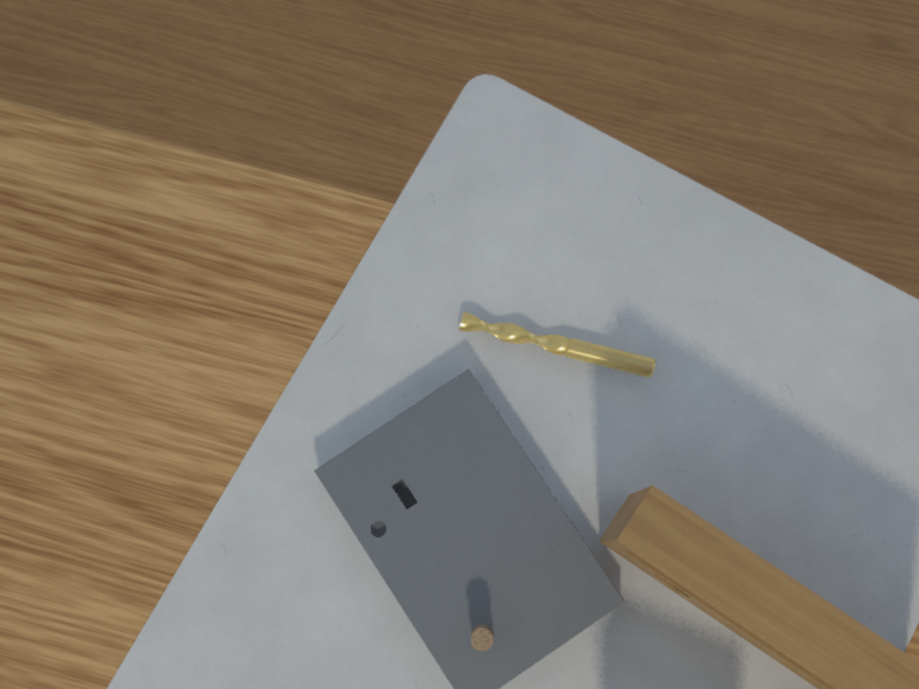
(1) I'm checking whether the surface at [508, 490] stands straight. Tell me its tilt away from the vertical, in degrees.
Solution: about 90 deg
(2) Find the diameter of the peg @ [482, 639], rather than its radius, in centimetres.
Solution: about 1 centimeter
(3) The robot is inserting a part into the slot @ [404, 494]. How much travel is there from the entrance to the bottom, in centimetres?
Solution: about 1 centimeter
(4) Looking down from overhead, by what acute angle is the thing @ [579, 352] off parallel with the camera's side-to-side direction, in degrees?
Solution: about 14 deg
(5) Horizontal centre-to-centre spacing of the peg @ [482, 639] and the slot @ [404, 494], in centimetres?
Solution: about 8 centimeters
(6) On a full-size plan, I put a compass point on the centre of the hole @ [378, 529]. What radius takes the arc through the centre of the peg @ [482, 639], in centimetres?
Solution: about 7 centimeters
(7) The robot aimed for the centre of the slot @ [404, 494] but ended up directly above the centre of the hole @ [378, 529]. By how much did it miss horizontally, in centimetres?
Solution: about 2 centimeters
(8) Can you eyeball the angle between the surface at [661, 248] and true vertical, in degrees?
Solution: about 90 deg
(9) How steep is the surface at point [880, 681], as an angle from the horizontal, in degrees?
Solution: about 0 deg
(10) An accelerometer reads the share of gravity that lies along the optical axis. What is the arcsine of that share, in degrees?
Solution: about 80 deg
